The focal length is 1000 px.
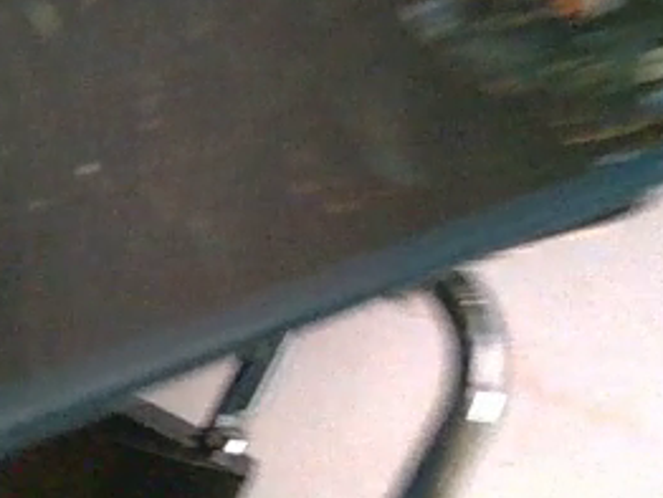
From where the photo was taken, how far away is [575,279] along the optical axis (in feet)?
0.577

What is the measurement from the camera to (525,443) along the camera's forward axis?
0.545 feet

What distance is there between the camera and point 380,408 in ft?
0.494

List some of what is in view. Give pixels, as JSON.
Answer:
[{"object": "shackle", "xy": [471, 382]}]

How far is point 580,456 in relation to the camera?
0.566ft

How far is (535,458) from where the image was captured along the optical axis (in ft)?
0.547

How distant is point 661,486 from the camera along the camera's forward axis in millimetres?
183

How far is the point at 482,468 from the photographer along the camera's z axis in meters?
0.160

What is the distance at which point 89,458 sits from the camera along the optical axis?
0.106 meters

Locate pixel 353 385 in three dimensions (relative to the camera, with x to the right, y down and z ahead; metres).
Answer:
(0.003, 0.020, 0.148)

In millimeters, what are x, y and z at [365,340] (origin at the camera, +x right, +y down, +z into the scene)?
(5, 13, 150)

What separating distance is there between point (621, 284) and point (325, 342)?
62 millimetres
